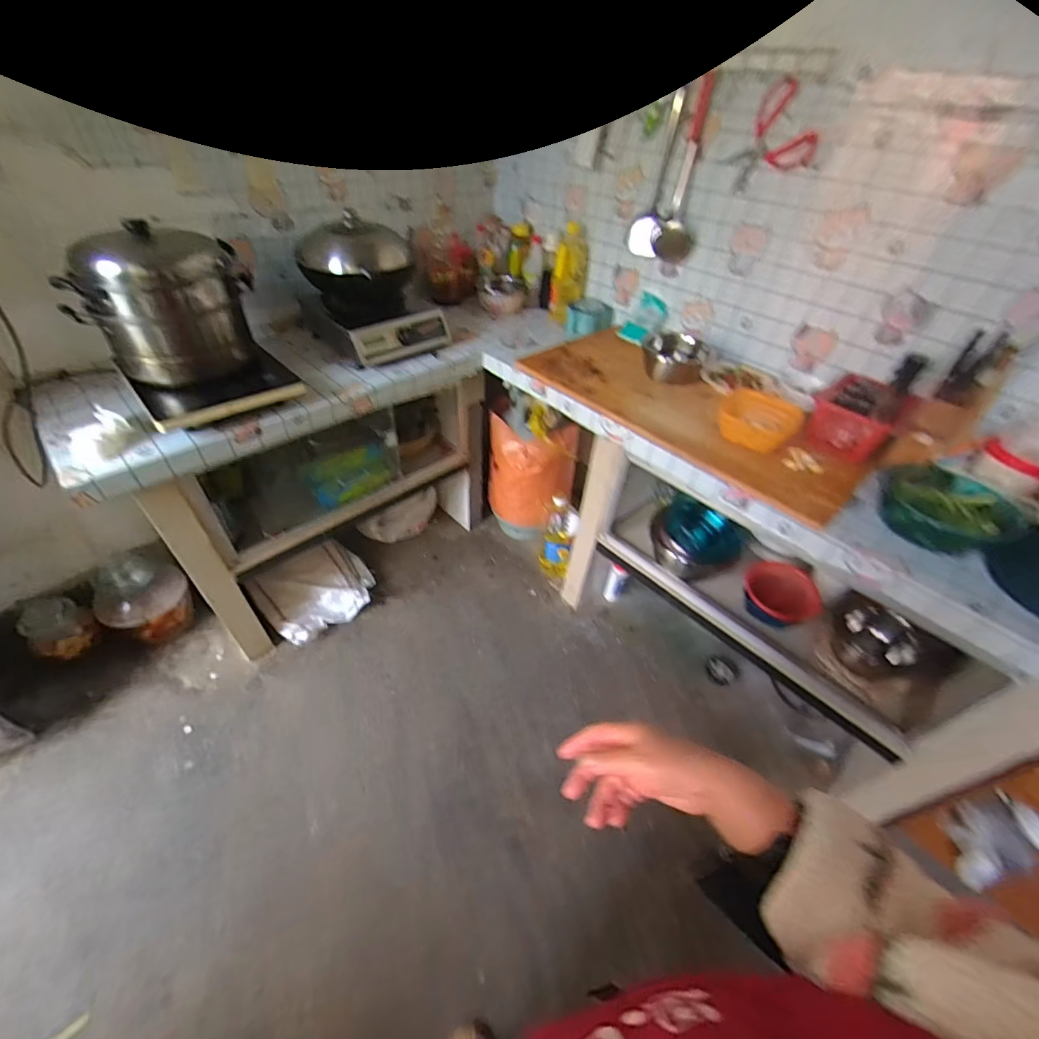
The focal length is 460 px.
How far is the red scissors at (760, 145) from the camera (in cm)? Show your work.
Edge pixels: (727, 164), (818, 131)
Real span across the line of sight ≈ 22.0 cm
Apparent span = √((818 − 727)² + (164 − 131)²) = 97 px
Distance = focal length × real span / apparent span = 460 × 22.0 / 97 = 104.3 cm
